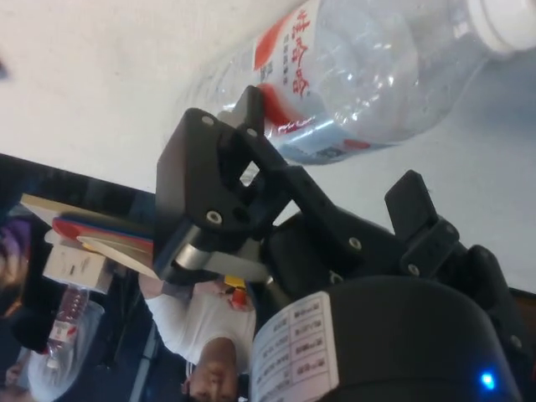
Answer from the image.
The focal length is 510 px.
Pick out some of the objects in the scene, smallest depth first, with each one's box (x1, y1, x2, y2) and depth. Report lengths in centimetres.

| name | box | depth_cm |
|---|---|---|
| clear plastic bottle | [182, 0, 536, 164] | 18.8 |
| white cardboard box | [44, 244, 114, 294] | 140.3 |
| clear plastic bottle | [47, 286, 90, 369] | 143.1 |

